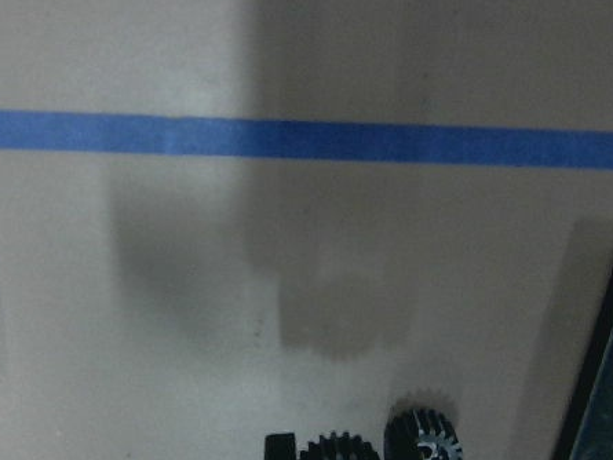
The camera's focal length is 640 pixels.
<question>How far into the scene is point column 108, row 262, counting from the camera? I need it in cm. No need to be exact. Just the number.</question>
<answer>17</answer>
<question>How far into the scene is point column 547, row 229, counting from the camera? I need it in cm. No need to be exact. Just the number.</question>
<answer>17</answer>
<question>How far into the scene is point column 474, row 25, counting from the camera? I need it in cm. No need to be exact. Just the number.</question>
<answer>16</answer>
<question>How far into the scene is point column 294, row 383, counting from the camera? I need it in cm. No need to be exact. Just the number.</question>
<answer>19</answer>
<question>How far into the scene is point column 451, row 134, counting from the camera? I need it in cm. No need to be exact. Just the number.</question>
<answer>17</answer>
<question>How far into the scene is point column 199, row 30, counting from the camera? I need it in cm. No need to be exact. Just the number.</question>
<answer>15</answer>
